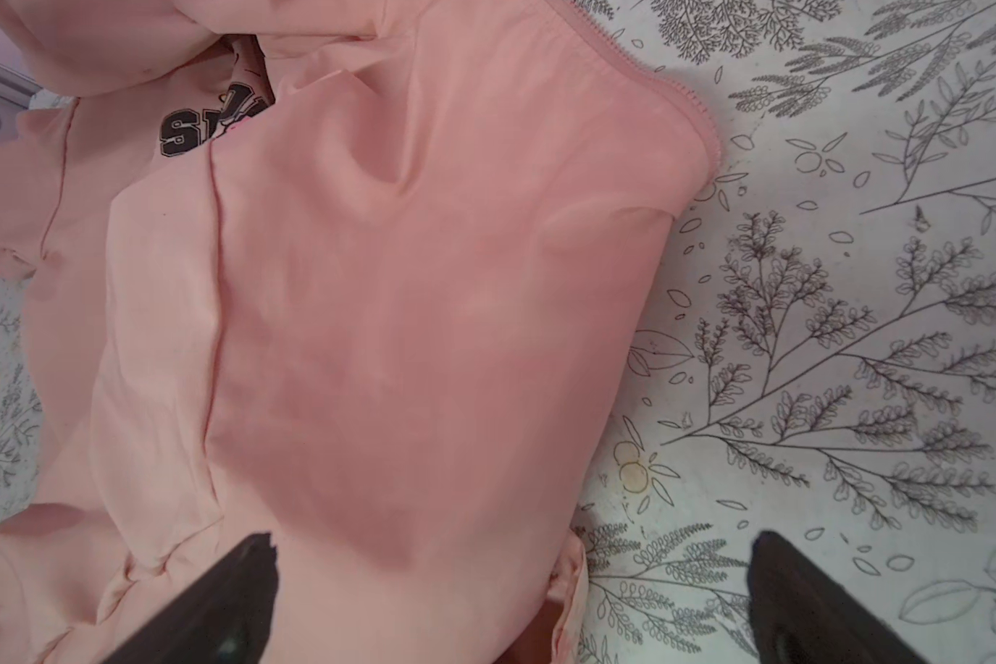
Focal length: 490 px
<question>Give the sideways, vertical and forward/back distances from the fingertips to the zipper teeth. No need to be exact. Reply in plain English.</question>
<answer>Head 5 cm to the right, 8 cm up and 18 cm forward.</answer>
